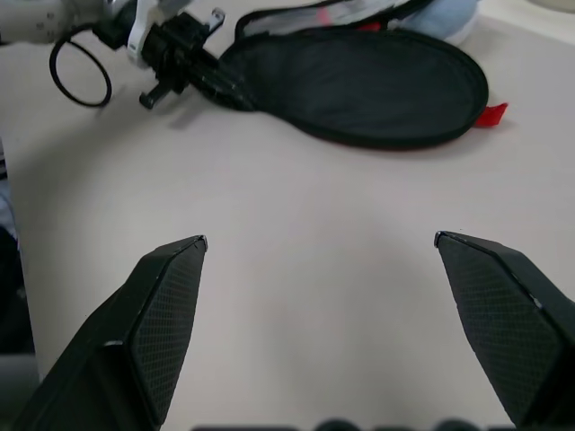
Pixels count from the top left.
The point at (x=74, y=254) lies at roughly 9.9 in from the camera.
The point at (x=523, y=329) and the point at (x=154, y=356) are 2.8 in apart.
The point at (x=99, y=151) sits 12.5 in from the camera.
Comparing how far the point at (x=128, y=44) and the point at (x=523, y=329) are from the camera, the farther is the point at (x=128, y=44).
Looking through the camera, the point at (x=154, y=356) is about 2.6 in away.
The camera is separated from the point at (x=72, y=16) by 11.4 in.
